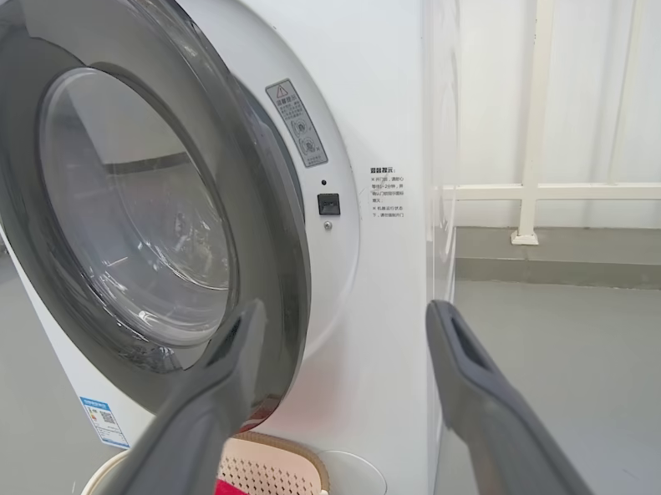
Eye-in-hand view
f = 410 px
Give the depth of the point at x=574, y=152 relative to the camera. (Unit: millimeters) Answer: 1085 millimeters
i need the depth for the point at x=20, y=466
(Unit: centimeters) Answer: 72.9 centimeters
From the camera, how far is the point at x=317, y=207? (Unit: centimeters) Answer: 41.3 centimeters
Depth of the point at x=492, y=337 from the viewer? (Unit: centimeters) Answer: 91.8 centimeters
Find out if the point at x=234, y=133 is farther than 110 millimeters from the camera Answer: yes
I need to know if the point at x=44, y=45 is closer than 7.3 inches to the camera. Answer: no
